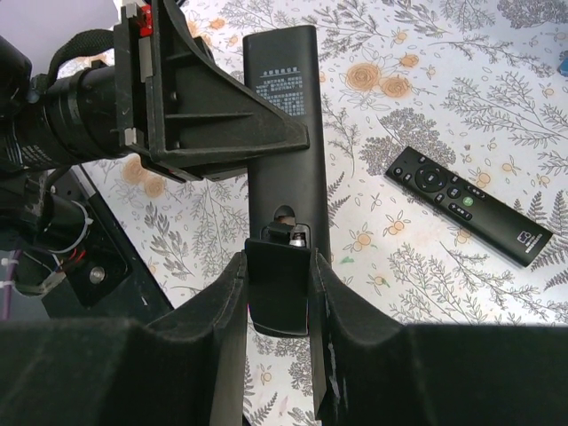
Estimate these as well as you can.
How far is the spot at pixel (x=220, y=79) away from the spot at pixel (x=431, y=42) in m? Reply in plain English. -> The distance separating the spot at pixel (x=220, y=79) and the spot at pixel (x=431, y=42) is roughly 0.316 m.
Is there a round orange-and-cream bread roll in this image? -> no
Which has the larger depth value, the remote control near (x=286, y=191) or the spot at pixel (x=401, y=218)? Reply in plain English. -> As for the remote control near (x=286, y=191) and the spot at pixel (x=401, y=218), the farther away is the spot at pixel (x=401, y=218).
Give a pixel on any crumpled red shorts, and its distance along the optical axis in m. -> I don't see the crumpled red shorts anywhere in the frame.
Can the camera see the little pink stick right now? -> no
is the spot at pixel (x=46, y=309) nearer to camera compared to the spot at pixel (x=318, y=156) -> no
